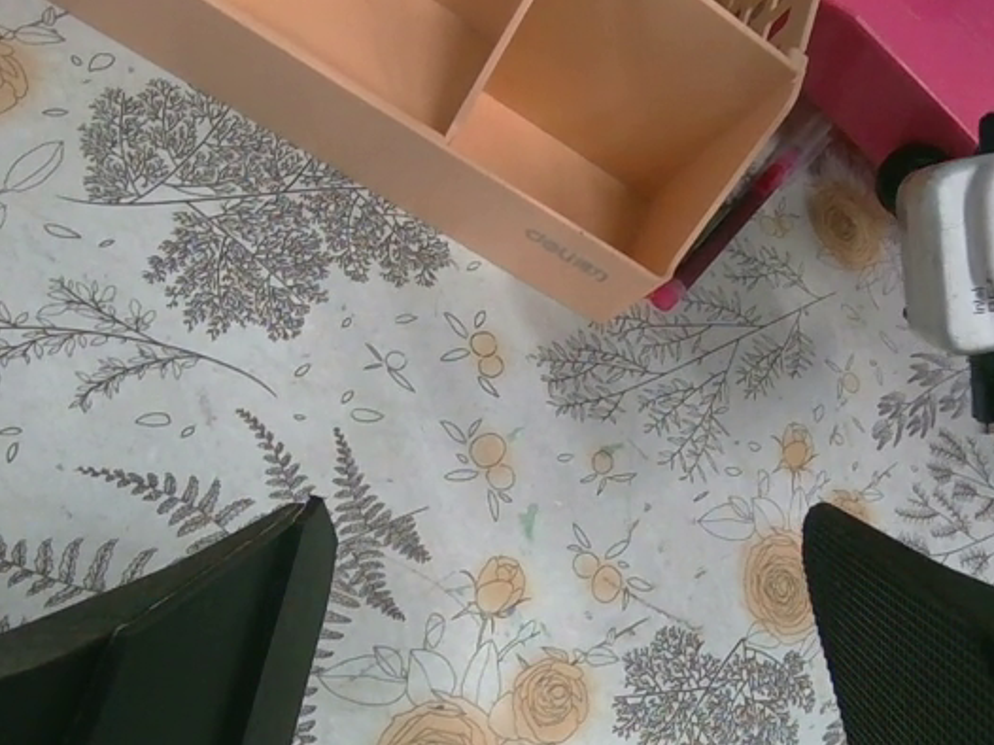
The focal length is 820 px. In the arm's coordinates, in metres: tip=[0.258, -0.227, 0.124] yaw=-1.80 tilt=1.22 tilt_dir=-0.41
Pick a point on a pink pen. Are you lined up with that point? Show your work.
Pink pen: pixel (813, 135)
Going straight down, the gripper lands at: (396, 570)
Gap right in the image ≈ 0.173 m
Gap up in the image ≈ 0.203 m
Image right, in the arm's axes = (cos(yaw), sin(yaw)) = (cos(-1.80), sin(-1.80)) = (-0.227, -0.974)
Image up, in the arm's axes = (-sin(yaw), cos(yaw)) = (0.974, -0.227)
Move = gap right × image right + gap up × image up = 0.173 × (-0.227, -0.974) + 0.203 × (0.974, -0.227) = (0.158, -0.215) m
Goal = tip + move = (0.258, -0.227) + (0.158, -0.215) = (0.416, -0.442) m
Distance to move = √(0.158² + (-0.215)²) = 0.267 m
Lined up (within 0.02 m)? 0.267 ≥ 0.02, so no
